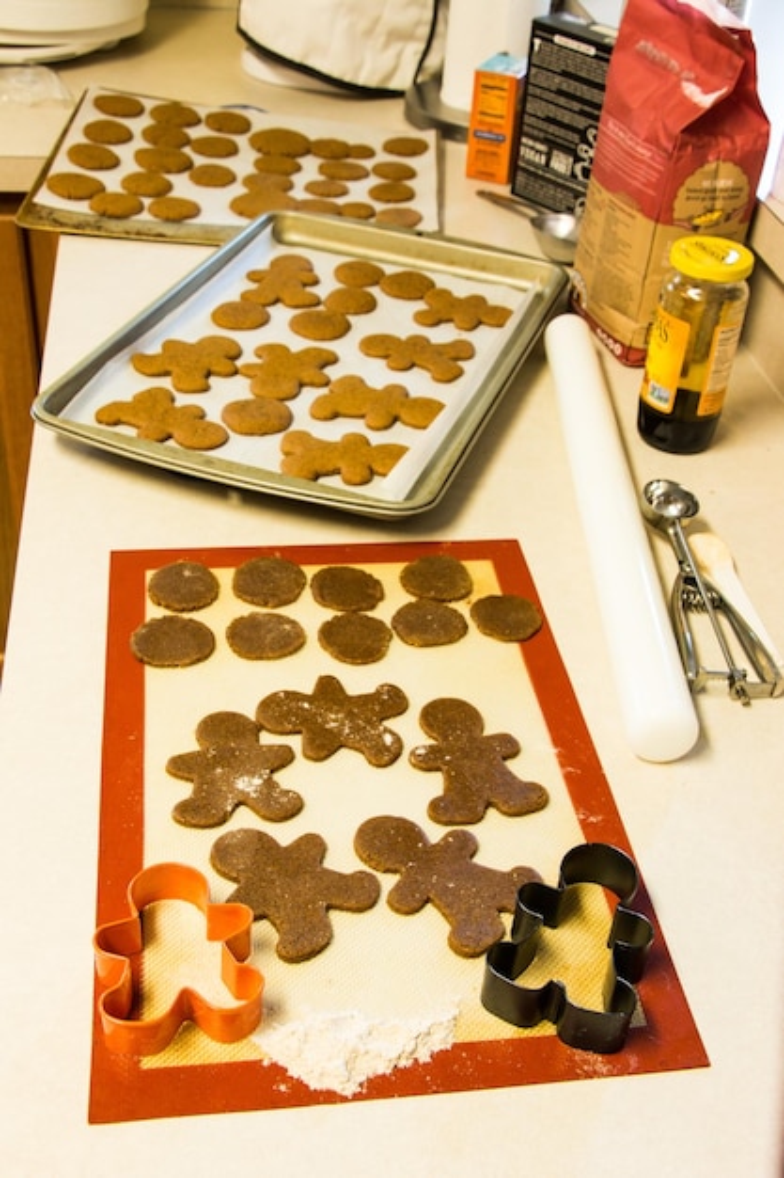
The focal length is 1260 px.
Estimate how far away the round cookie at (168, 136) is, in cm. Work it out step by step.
Opposite edges: (141, 133), (189, 138)
True size ≈ 5.8 cm
Size in the image = √((189 − 141)² + (138 − 133)²) = 48 px
Distance from the camera = focal length × true size ÷ size in the image = 1260 × 5.8 ÷ 48 = 152.2 cm
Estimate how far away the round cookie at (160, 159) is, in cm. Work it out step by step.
Opposite edges: (134, 157), (193, 164)
True size ≈ 7.0 cm
Size in the image = √((193 − 134)² + (164 − 157)²) = 59 px
Distance from the camera = focal length × true size ÷ size in the image = 1260 × 7.0 ÷ 59 = 149.5 cm
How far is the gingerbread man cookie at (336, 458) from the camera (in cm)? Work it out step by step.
Opposite edges: (280, 446), (406, 453)
True size ≈ 10.1 cm
Size in the image = √((406 − 280)² + (453 − 446)²) = 126 px
Distance from the camera = focal length × true size ÷ size in the image = 1260 × 10.1 ÷ 126 = 101.0 cm
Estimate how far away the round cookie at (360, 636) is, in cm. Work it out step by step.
Opposite edges: (318, 639), (392, 639)
True size ≈ 5.0 cm
Size in the image = 392 − 318 = 74 px
Distance from the camera = focal length × true size ÷ size in the image = 1260 × 5.0 ÷ 74 = 85.1 cm
